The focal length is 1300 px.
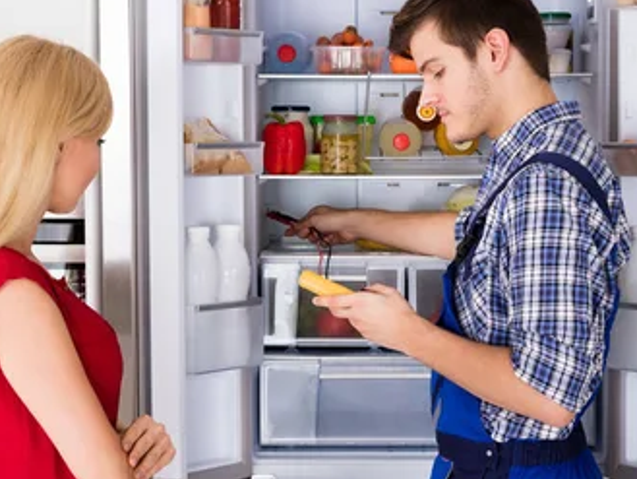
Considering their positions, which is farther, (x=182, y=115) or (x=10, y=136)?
(x=182, y=115)

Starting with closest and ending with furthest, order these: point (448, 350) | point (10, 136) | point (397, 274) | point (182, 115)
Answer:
point (10, 136) → point (448, 350) → point (182, 115) → point (397, 274)

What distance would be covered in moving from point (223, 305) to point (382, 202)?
26.9 inches

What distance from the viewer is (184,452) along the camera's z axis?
7.93ft

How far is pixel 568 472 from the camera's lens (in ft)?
6.56

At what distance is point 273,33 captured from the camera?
296 cm

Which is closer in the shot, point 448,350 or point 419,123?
point 448,350

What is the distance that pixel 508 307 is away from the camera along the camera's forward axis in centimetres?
195

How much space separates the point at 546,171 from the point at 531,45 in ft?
0.84

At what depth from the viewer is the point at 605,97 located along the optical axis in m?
2.58

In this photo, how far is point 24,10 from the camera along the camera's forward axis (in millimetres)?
3207

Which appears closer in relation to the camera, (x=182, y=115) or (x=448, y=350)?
(x=448, y=350)

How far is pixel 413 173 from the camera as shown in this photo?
287 centimetres

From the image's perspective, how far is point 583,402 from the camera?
189 cm

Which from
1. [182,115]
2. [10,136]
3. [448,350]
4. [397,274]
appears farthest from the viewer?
[397,274]

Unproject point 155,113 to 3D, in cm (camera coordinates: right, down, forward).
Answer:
(-30, -23, 236)

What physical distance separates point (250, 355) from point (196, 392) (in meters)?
0.16

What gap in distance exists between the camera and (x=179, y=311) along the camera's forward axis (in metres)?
2.40

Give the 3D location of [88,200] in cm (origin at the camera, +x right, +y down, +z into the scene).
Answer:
(-48, -8, 269)

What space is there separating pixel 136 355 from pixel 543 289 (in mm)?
906

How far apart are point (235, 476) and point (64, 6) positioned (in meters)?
1.29

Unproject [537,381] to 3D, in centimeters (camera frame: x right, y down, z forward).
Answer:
(31, 20, 184)

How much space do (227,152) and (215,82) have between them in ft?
0.59
